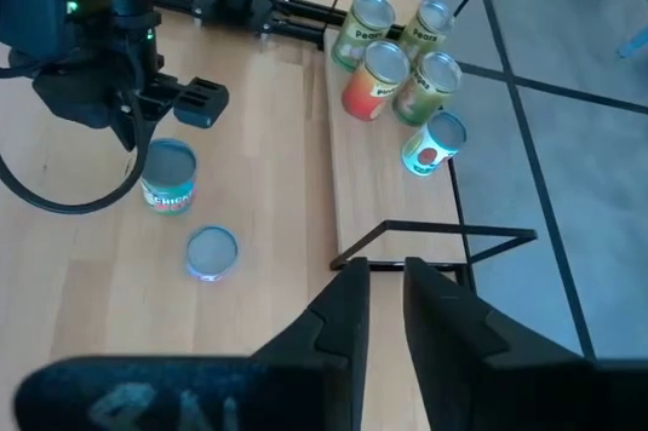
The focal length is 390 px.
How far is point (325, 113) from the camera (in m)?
0.652
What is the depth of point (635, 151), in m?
2.491
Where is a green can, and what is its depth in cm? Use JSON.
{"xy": [431, 85], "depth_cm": 56.5}
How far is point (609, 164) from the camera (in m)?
2.343
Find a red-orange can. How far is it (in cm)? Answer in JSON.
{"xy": [380, 74], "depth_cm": 53.1}
